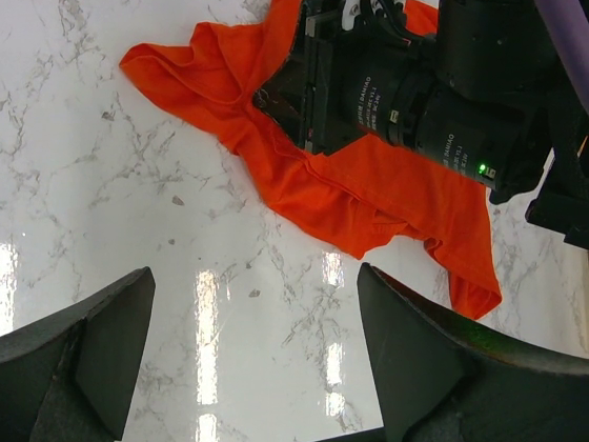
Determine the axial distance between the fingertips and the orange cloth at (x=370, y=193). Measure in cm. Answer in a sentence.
To be level with the orange cloth, the gripper must still advance 20.5 cm.
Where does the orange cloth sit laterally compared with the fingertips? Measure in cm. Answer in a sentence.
The sideways correction needed to align the end effector with the orange cloth is 11.4 cm to the right.
